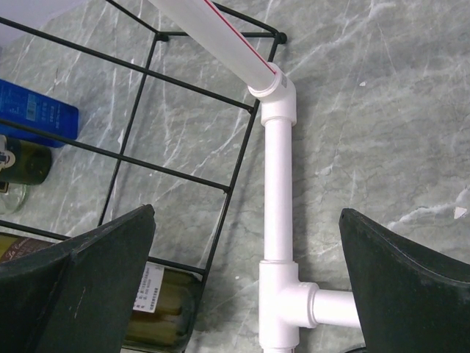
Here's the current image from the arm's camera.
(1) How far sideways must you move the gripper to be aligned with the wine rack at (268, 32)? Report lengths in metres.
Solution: 0.016 m to the right
